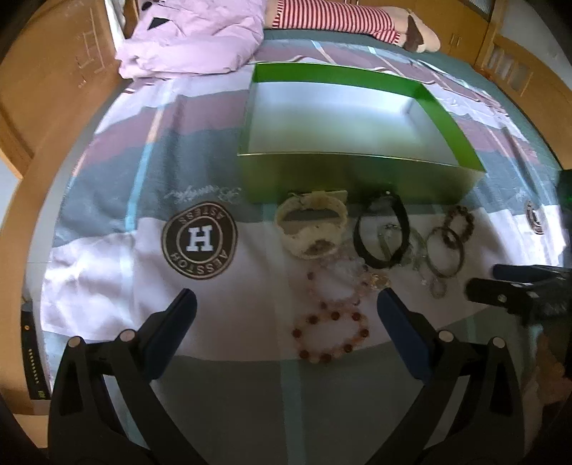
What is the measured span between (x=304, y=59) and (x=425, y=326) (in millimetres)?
542

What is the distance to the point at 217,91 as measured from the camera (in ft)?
1.119

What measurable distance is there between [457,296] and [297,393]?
0.632ft

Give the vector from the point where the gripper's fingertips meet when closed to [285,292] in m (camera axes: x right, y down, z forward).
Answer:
(0.000, 0.021, 0.055)

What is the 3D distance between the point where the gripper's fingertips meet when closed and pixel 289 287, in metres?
0.060

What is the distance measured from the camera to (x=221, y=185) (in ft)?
0.774

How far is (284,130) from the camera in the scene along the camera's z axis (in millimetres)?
278

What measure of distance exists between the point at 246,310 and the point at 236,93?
35.2cm

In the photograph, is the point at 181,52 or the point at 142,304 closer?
the point at 142,304

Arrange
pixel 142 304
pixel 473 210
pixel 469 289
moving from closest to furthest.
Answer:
pixel 142 304 < pixel 469 289 < pixel 473 210

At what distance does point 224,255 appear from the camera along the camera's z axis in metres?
0.199

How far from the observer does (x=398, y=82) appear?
10.45 inches

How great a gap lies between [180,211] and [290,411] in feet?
0.730

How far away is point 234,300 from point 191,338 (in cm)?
5.3

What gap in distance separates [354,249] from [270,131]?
7.39 inches

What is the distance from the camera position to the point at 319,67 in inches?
10.23

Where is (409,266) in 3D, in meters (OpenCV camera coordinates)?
(0.126, 0.040, 0.197)

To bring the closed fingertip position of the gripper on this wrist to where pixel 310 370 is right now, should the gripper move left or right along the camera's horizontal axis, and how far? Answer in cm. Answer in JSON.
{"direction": "right", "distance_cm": 2.0}

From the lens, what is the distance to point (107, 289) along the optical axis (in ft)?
0.567

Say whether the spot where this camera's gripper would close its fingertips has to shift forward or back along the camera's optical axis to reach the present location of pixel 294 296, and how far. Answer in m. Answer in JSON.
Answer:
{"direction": "forward", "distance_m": 0.053}

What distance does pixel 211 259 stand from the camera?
0.197 metres

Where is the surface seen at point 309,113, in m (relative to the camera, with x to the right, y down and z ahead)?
(0.035, -0.173, 0.300)

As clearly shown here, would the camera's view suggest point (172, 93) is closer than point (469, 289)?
No

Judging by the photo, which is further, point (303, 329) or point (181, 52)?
point (181, 52)

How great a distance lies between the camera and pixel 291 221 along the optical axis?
0.218m

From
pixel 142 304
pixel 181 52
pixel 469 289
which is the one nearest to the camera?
pixel 142 304

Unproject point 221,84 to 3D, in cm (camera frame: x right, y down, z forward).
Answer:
(-12.7, -28.3, 35.4)
